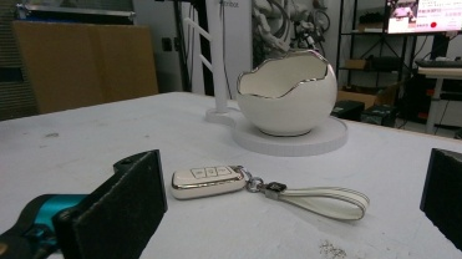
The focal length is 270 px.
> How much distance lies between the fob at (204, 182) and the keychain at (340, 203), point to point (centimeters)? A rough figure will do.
My estimate is 12 cm.
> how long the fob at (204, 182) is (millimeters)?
I'd say 64 mm.
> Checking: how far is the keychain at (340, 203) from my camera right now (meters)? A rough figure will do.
It's 0.23 m away.
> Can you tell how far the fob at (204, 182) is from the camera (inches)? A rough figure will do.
That's 10 in.
